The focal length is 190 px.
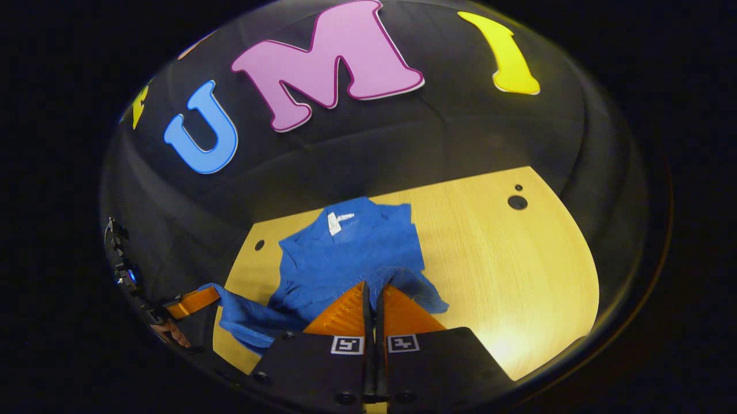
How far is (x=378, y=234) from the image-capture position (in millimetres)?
438

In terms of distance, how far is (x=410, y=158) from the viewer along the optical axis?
0.437 metres

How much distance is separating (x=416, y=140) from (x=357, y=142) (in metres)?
0.135

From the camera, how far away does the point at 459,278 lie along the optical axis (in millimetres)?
303

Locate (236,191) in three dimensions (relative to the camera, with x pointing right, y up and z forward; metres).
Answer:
(-0.474, 0.082, 0.529)

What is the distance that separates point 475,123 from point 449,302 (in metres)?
0.436

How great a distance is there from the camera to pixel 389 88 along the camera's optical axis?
280 mm

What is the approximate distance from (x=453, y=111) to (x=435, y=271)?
1.258 feet

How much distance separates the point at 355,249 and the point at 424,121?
1.212 feet

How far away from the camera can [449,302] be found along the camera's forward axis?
0.275 metres

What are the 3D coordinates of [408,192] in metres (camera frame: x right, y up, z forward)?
(0.115, 0.065, 0.537)

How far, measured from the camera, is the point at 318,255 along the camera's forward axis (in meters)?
0.460

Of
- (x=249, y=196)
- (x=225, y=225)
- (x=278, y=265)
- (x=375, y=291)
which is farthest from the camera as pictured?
(x=225, y=225)

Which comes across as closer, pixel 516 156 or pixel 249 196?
pixel 516 156

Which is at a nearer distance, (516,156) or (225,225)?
(516,156)

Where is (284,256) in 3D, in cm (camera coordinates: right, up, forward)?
(-25.7, -15.3, 50.2)

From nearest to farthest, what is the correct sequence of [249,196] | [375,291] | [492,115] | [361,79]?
[375,291]
[361,79]
[492,115]
[249,196]

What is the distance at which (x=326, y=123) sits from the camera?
1.150 ft

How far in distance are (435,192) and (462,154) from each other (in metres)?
0.145

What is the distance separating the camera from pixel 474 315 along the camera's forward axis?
23.6 centimetres

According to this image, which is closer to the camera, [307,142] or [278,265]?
[307,142]

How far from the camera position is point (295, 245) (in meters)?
0.523

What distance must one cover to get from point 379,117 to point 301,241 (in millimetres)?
439
